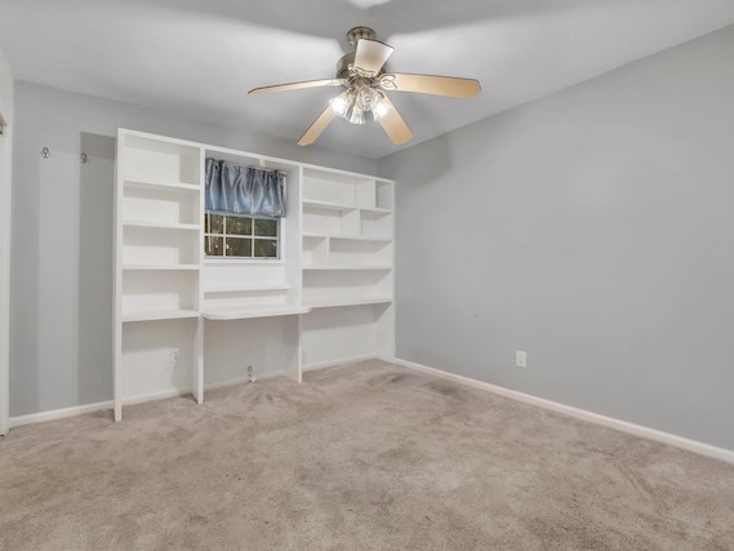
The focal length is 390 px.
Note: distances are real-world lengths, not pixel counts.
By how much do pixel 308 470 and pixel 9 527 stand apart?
1286 millimetres

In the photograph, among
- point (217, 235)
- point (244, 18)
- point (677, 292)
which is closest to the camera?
point (244, 18)

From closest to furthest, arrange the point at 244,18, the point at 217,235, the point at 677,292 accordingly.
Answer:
the point at 244,18 → the point at 677,292 → the point at 217,235

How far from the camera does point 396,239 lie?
4389 millimetres

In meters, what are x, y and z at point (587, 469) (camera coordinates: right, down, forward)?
(1.18, 1.04, 2.14)

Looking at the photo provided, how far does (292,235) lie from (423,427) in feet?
6.87

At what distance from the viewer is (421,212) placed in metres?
4.11

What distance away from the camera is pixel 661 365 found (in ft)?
8.26

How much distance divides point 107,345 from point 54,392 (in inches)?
17.8

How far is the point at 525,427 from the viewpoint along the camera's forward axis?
2680 millimetres

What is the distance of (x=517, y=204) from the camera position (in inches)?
129

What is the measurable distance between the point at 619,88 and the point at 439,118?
52.5 inches

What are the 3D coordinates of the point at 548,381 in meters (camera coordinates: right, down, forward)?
(1.41, 0.82, 3.07)

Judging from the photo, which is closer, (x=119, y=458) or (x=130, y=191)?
(x=119, y=458)

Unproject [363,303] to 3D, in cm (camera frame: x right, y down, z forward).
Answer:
(-5, 31, 421)

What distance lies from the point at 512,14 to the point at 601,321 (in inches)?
80.2

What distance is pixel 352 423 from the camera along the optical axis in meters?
2.70

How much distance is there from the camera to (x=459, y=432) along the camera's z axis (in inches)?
101

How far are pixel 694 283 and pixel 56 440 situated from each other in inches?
158

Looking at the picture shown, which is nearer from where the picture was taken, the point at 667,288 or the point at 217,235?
the point at 667,288

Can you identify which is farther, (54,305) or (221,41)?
(54,305)

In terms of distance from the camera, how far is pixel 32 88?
104 inches

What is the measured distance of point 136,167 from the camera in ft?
9.88
